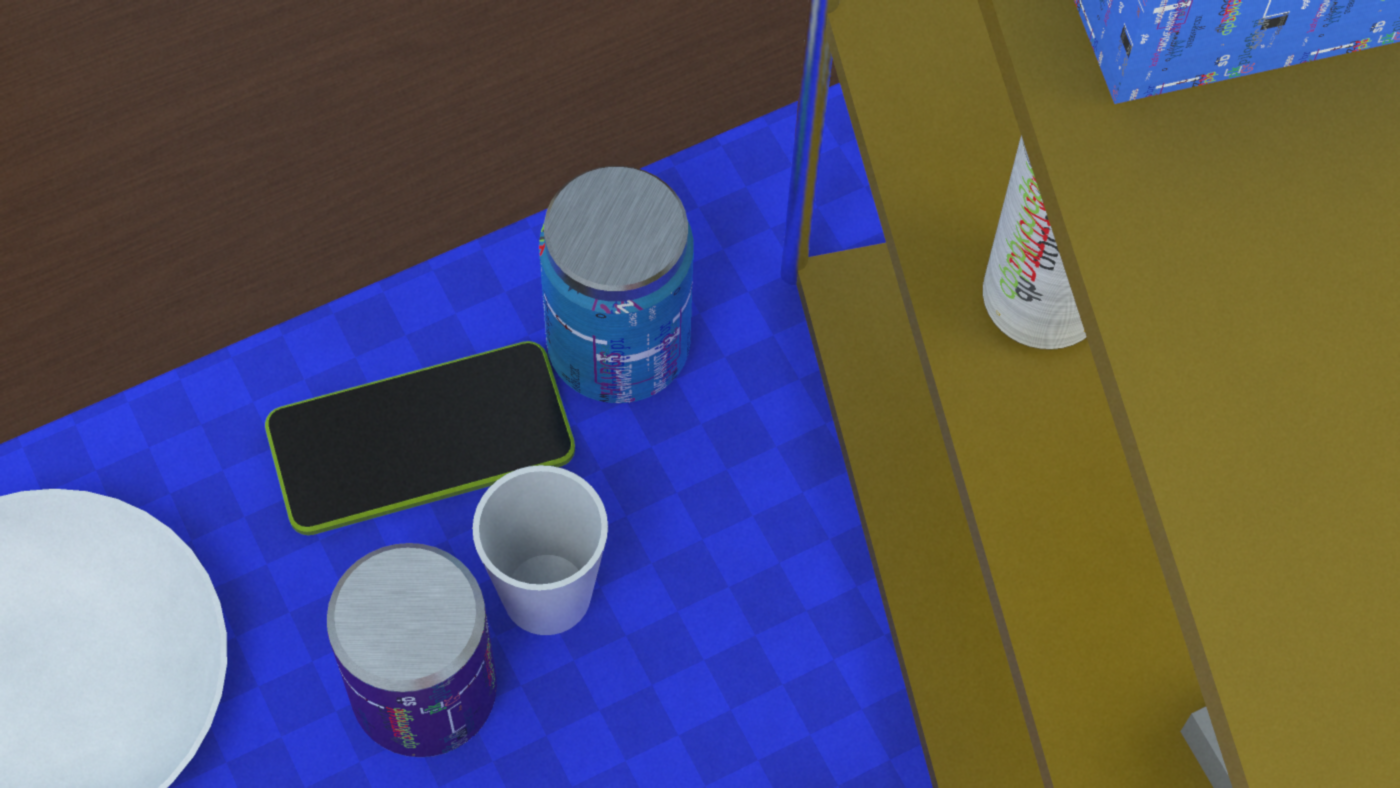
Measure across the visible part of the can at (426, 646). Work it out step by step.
Real size ≈ 7.1 cm
Endpoints: (339, 668), (488, 631)
Size in the image = √((488 − 339)² + (668 − 631)²) = 154 px
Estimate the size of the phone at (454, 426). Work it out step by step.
Real size ≈ 15.4 cm
Endpoints: (278, 475), (560, 398)
Size in the image = √((560 − 278)² + (475 − 398)²) = 292 px
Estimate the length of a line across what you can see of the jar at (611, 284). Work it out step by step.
Real size ≈ 7.4 cm
Endpoints: (542, 284), (691, 284)
Size in the image = 691 − 542 = 149 px
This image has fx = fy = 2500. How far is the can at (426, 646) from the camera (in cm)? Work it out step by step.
Depth = focal length × real size ÷ size in the image = 2500 × 7.1 ÷ 154 = 115.3 cm
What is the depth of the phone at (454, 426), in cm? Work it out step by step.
Depth = focal length × real size ÷ size in the image = 2500 × 15.4 ÷ 292 = 131.8 cm
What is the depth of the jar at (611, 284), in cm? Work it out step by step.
Depth = focal length × real size ÷ size in the image = 2500 × 7.4 ÷ 149 = 124.2 cm
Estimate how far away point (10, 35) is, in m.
2.283
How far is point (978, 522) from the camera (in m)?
1.029
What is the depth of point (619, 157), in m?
2.240
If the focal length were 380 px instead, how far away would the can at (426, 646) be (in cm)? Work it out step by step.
Depth = focal length × real size ÷ size in the image = 380 × 7.1 ÷ 154 = 17.5 cm
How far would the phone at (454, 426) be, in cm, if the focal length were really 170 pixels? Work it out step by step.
Depth = focal length × real size ÷ size in the image = 170 × 15.4 ÷ 292 = 9.0 cm
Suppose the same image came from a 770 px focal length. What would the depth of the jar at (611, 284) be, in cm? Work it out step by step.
Depth = focal length × real size ÷ size in the image = 770 × 7.4 ÷ 149 = 38.2 cm
